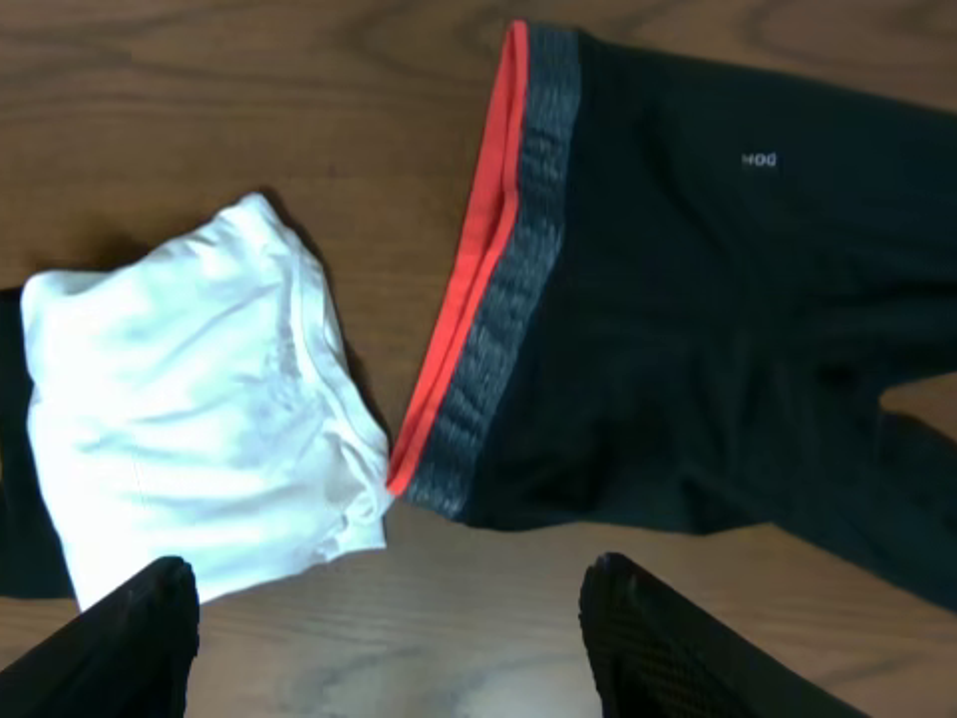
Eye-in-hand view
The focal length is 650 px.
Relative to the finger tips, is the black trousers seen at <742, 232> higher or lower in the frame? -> Higher.
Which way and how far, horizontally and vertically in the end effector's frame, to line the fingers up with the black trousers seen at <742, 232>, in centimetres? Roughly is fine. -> Right by 24 cm, down by 4 cm.
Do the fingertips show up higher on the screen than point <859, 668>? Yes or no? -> Yes.
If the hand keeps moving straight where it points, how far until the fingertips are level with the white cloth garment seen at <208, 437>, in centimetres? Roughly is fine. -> 25 cm.
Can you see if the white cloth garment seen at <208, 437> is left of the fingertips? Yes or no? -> Yes.
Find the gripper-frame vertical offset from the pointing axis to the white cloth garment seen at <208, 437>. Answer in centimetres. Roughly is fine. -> Down by 14 cm.
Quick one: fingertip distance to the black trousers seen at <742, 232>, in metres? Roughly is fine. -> 0.44 m.
